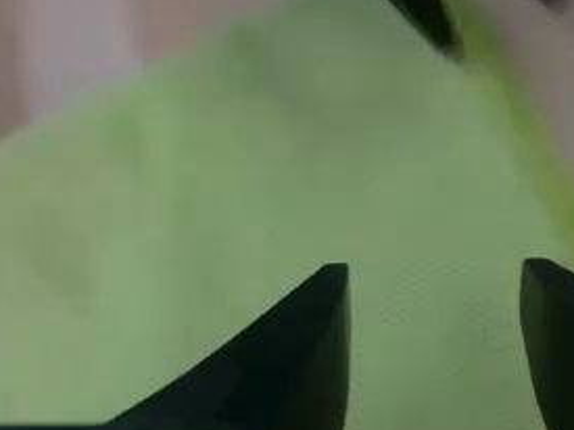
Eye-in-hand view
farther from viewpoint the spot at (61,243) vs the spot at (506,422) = The spot at (61,243)
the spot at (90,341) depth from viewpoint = 190 millimeters
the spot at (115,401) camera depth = 178 millimeters
